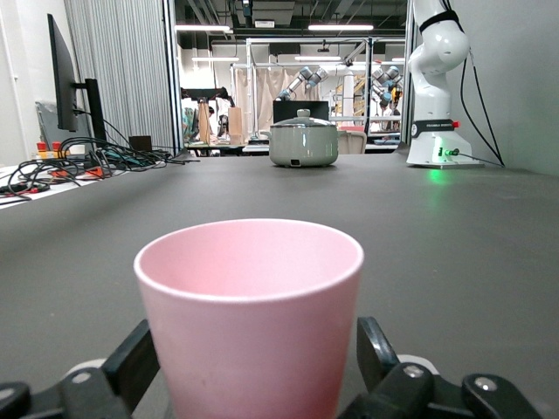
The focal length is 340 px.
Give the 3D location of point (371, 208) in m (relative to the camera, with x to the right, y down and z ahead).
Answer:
(0.139, -0.008, 0.528)

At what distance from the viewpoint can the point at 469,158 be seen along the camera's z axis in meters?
1.064

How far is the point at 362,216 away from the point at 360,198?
12.8cm

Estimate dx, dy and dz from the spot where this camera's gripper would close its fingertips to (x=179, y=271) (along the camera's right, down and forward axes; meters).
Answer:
(-0.029, -0.040, -0.034)

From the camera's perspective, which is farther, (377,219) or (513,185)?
(513,185)

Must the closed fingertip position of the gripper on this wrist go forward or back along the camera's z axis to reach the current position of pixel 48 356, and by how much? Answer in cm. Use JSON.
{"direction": "forward", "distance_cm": 2.2}

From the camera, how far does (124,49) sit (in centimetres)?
266.9

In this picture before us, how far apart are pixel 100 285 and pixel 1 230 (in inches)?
11.39

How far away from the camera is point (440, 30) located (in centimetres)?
94.8

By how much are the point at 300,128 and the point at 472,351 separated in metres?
0.983

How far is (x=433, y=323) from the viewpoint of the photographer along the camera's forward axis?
211 millimetres

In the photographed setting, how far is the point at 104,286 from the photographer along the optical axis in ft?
0.889

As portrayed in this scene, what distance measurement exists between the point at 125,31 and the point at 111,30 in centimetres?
10.9

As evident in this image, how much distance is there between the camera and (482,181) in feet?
2.531

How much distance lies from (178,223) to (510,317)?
381 mm

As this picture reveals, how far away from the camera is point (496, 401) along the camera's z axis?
0.090 meters

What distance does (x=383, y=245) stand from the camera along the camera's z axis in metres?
0.356

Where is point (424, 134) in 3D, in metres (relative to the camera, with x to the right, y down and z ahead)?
(0.450, -0.249, 1.069)

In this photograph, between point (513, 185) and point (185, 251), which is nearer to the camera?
point (185, 251)

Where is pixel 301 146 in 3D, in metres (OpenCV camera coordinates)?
(0.064, -0.220, 1.112)

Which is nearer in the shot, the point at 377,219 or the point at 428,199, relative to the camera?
the point at 377,219

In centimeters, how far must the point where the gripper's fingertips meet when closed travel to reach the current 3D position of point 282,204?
41.2

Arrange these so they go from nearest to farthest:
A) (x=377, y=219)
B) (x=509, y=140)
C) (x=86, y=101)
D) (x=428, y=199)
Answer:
(x=377, y=219), (x=428, y=199), (x=509, y=140), (x=86, y=101)

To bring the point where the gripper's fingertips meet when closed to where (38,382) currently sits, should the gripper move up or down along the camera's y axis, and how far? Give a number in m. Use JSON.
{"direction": "down", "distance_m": 0.022}

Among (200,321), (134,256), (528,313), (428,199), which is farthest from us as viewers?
(428,199)

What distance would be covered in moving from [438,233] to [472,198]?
0.250m

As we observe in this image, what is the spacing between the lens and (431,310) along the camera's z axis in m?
0.226
